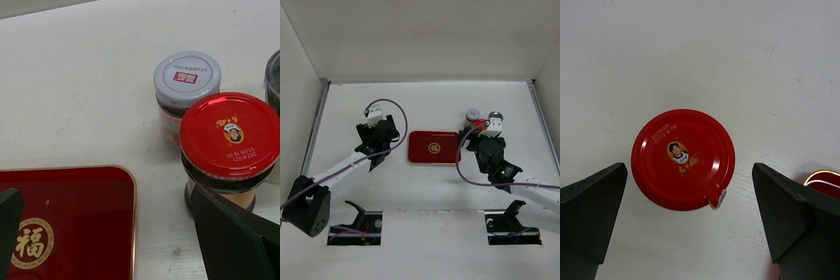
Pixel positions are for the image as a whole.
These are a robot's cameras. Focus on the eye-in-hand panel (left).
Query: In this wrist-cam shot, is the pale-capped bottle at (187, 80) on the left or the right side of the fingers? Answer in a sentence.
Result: To reach the pale-capped bottle at (187, 80), the hand has to go right.
